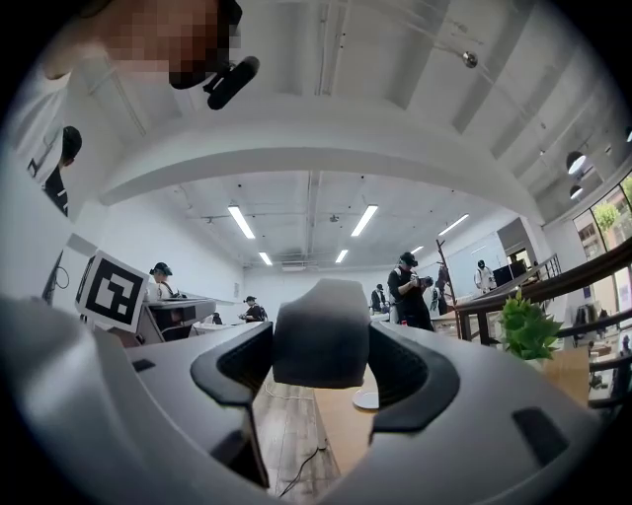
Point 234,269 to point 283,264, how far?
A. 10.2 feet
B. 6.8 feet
B.

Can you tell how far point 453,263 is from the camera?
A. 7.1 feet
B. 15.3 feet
B.

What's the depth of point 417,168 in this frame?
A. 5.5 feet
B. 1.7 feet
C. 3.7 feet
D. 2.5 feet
C.

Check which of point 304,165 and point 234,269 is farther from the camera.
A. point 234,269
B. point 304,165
A.

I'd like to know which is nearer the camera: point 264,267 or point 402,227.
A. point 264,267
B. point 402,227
B.

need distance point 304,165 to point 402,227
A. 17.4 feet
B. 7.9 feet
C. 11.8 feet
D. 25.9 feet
A.

